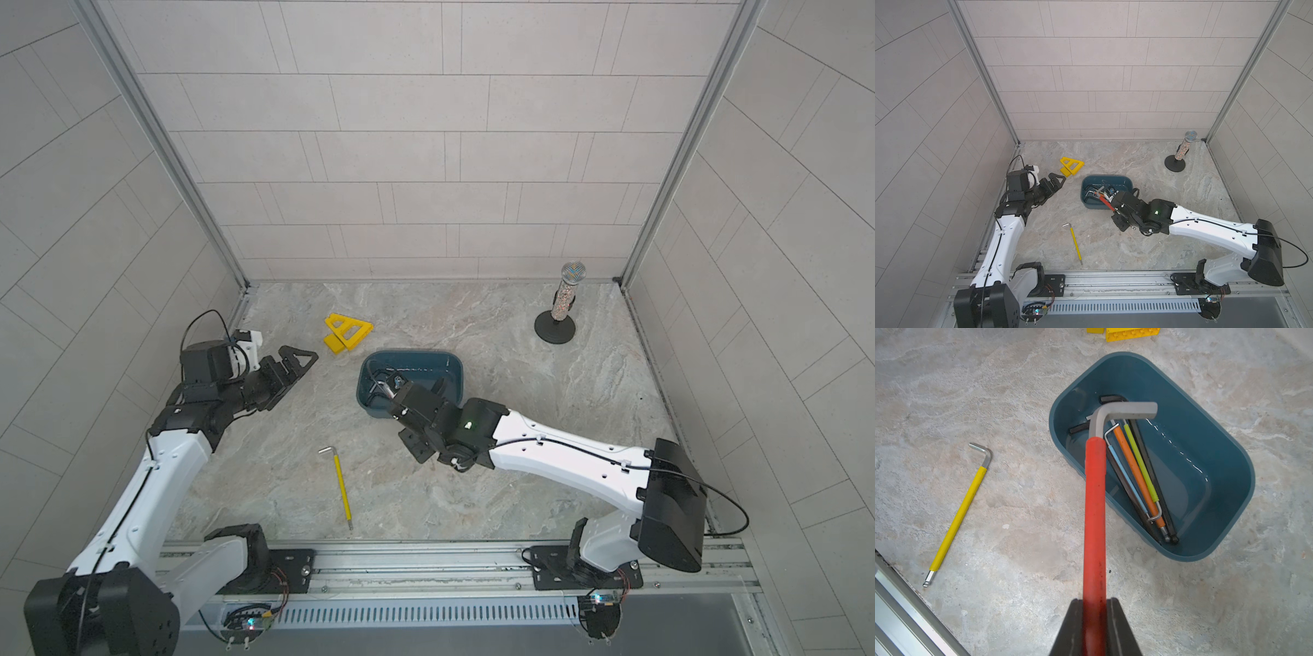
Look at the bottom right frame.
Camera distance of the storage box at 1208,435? about 25.4 cm
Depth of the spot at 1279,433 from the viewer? about 32.6 cm
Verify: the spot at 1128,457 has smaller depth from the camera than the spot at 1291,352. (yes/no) yes
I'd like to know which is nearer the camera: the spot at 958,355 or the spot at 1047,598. the spot at 1047,598
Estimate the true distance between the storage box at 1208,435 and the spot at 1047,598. about 30.0 cm
